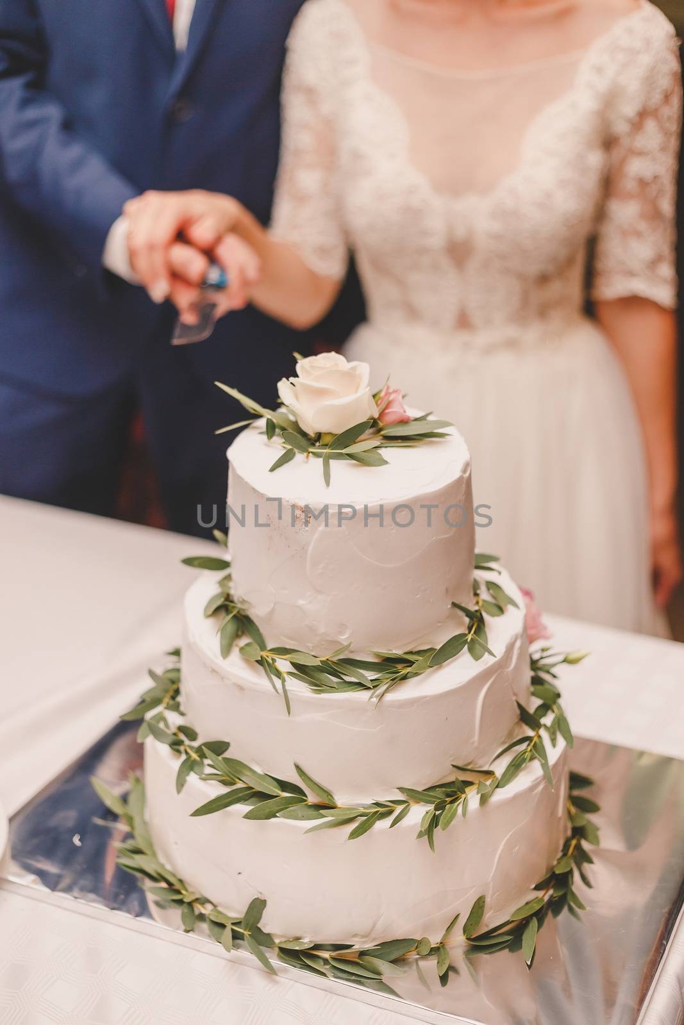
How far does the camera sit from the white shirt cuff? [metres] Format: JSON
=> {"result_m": 1.58}
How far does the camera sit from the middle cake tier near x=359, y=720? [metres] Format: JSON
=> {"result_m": 1.04}
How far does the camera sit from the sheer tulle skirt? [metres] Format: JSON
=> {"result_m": 1.57}
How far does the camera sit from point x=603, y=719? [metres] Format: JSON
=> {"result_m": 1.36}
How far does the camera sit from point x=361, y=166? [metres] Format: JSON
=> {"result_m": 1.51}
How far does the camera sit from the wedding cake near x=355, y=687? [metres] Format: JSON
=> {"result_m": 1.04}
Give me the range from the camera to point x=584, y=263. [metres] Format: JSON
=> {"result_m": 1.50}
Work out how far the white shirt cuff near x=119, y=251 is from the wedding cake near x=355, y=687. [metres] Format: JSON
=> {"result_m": 0.70}
